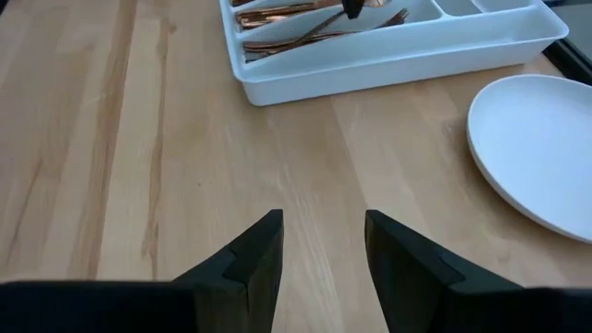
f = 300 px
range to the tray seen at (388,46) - 0.356 m.
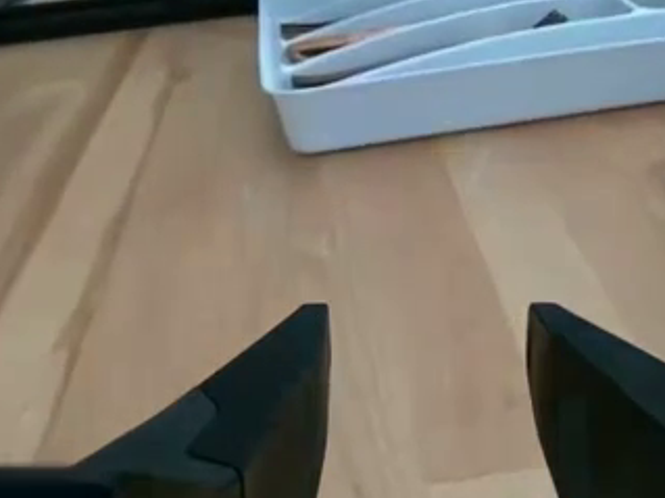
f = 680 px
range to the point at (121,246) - 0.367 m.
